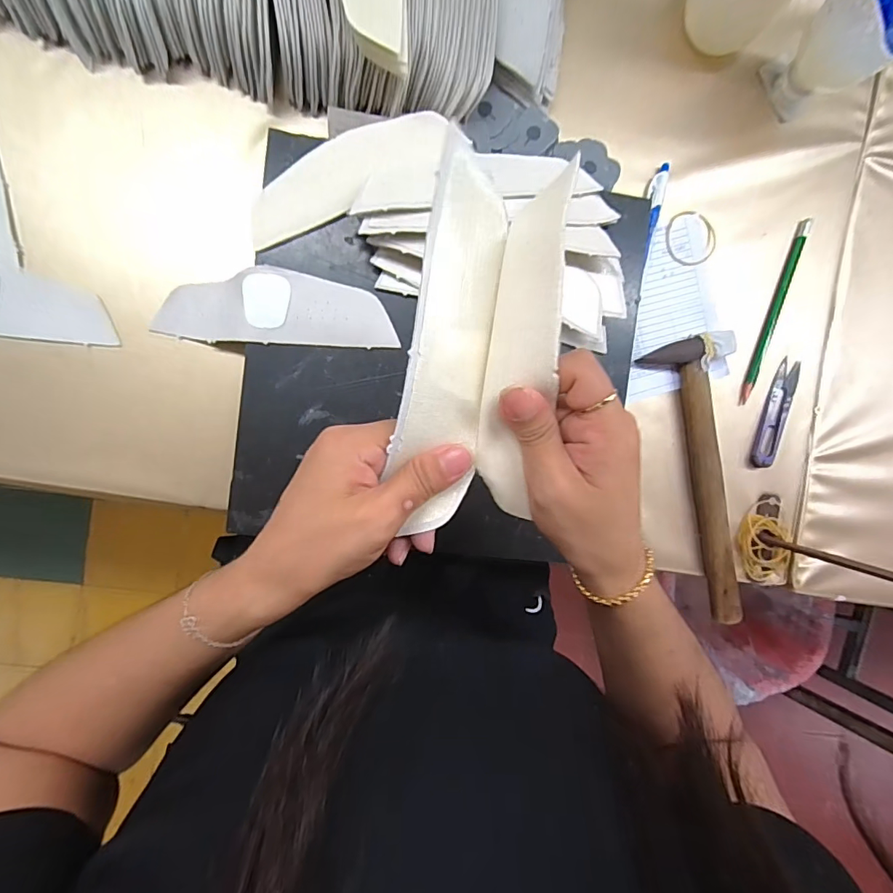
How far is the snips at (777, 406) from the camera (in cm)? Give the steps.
Edges: (787, 357), (753, 468)
Actual size across the line of sight: about 10.6 cm
Apparent size = sqrt((787 - 753)^2 + (468 - 357)^2) = 116 px
Focal length: about 470 px
Depth = focal length * actual size / apparent size = 470 * 10.6 / 116 = 42.9 cm
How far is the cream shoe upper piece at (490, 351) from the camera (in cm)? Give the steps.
Edges: (470, 151), (400, 538)
Actual size across the line of sight: about 18.3 cm
Apparent size = sqrt((470 - 400)^2 + (538 - 151)^2) = 393 px
Depth = focal length * actual size / apparent size = 470 * 18.3 / 393 = 21.9 cm
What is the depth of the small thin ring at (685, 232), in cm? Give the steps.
Edges: (690, 211), (690, 267)
Actual size across the line of sight: about 4.9 cm
Apparent size = 267 - 211 = 56 px
Depth = focal length * actual size / apparent size = 470 * 4.9 / 56 = 41.1 cm
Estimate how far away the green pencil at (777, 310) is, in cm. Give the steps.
Edges: (807, 218), (741, 404)
Actual size across the line of sight: about 17.8 cm
Apparent size = sqrt((807 - 741)^2 + (404 - 218)^2) = 197 px
Depth = focal length * actual size / apparent size = 470 * 17.8 / 197 = 42.5 cm
